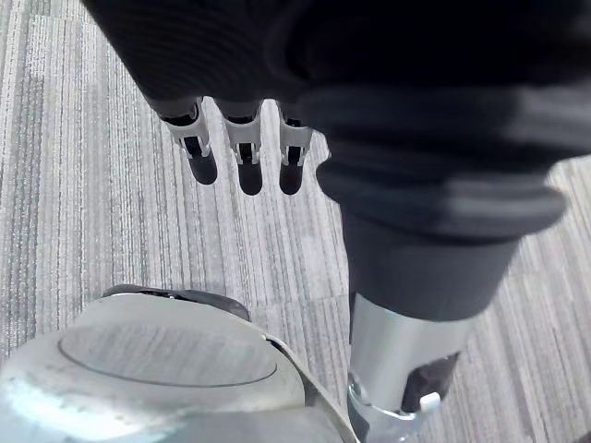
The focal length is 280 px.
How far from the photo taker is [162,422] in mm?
138

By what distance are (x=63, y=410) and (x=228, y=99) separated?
0.522 feet

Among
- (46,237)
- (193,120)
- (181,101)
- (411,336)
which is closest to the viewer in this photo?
(411,336)

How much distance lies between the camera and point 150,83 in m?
0.07

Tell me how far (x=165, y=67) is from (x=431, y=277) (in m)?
0.08

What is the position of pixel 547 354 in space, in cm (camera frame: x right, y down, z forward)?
(57.2, 29.1, 65.1)

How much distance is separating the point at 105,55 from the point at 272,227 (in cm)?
34.3

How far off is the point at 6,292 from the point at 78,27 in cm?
37.0

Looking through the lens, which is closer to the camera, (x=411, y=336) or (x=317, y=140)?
(x=411, y=336)

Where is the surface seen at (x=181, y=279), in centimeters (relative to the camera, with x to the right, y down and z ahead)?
(-16.0, 6.4, 36.7)

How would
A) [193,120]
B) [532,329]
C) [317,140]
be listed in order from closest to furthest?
[193,120] < [317,140] < [532,329]

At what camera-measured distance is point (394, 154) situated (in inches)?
2.08

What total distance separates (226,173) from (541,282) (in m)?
0.81

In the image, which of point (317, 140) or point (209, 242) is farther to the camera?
point (317, 140)

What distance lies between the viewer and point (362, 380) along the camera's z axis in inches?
3.30

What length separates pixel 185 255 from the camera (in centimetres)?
37.7

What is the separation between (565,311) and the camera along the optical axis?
72.7 centimetres

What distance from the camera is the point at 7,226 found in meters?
0.31

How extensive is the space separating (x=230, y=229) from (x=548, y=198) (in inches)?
15.35

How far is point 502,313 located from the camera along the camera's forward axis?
0.62 meters

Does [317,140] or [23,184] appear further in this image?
[317,140]

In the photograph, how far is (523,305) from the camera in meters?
0.66

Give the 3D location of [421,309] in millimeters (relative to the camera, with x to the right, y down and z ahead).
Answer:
(28, 18, 65)
